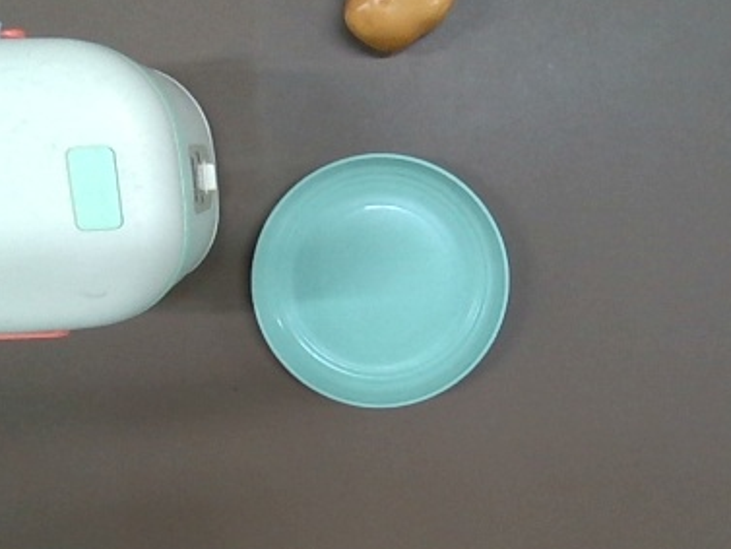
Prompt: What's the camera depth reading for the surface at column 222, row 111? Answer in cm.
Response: 58.4 cm

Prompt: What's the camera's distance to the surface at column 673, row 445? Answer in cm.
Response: 62.2 cm

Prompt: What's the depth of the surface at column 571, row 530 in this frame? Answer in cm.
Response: 63.6 cm

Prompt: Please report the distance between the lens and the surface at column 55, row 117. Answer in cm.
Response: 40.1 cm

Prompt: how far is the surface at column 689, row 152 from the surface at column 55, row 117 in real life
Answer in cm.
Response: 45.3 cm

